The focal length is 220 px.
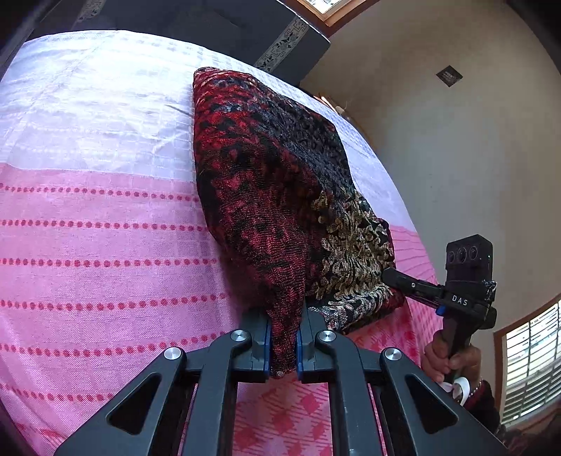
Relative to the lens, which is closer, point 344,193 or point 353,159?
point 344,193

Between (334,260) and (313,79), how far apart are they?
1558mm

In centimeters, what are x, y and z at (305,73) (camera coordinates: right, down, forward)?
(14.7, -97.1, 100.3)

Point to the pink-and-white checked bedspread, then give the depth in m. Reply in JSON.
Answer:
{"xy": [105, 228], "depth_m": 0.081}

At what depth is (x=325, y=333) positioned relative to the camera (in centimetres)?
8.3

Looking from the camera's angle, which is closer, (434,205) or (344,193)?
(344,193)

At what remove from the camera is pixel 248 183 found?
10.7 cm

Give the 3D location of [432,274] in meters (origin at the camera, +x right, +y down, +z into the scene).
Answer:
(0.423, 0.104, 0.490)

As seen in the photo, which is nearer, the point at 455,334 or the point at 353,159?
the point at 455,334

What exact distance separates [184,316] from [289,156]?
0.352 ft

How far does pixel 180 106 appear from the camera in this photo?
15.1 centimetres

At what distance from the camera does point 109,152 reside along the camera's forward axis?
0.094m

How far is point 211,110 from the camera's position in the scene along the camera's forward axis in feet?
0.397

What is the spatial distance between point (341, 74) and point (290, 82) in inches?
21.56

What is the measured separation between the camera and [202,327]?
0.096 metres

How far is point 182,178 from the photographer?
125mm

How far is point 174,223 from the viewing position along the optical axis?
110 mm

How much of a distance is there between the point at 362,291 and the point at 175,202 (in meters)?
0.156
